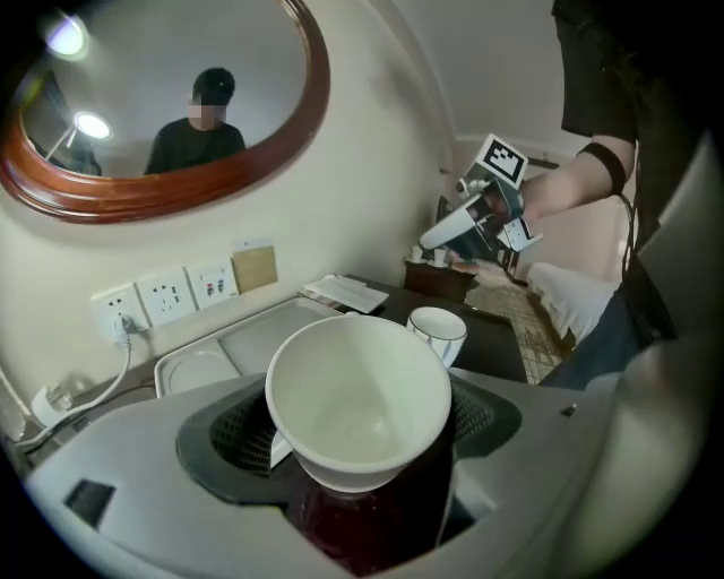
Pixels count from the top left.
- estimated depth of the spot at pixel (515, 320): 68.7 inches
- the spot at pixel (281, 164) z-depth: 12.5 inches
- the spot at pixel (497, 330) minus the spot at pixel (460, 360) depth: 3.1 inches
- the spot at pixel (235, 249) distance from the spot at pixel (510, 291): 147.9 inches
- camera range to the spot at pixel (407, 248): 47.6 inches
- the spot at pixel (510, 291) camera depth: 100.0 inches
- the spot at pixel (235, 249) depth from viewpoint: 12.3 inches
